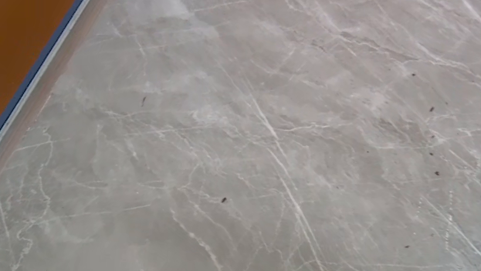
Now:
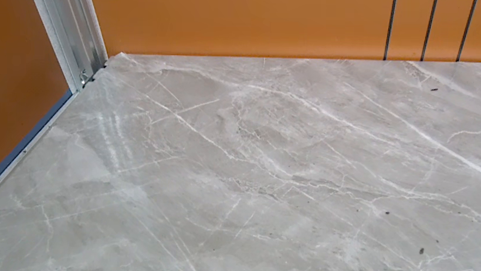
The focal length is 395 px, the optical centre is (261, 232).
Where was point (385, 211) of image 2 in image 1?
[412, 73]
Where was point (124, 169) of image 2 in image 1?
[199, 8]
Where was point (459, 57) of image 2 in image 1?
out of view
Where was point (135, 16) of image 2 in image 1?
out of view
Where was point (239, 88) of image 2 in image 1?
out of view
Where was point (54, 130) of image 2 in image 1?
out of view
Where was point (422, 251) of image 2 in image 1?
[431, 110]
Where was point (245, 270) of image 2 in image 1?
[293, 108]
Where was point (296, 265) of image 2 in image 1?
[332, 108]
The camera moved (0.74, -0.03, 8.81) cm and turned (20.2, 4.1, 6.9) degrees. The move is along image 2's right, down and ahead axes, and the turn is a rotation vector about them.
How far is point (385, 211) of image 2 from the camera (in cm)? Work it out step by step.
In image 1: (412, 73)
Lens distortion: small, but non-square pixels can throw off triangulation
Depth by eye ~ 25.2 cm
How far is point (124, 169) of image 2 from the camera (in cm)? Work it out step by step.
In image 1: (199, 8)
Lens distortion: small, but non-square pixels can throw off triangulation
Depth by eye ~ 29.9 cm
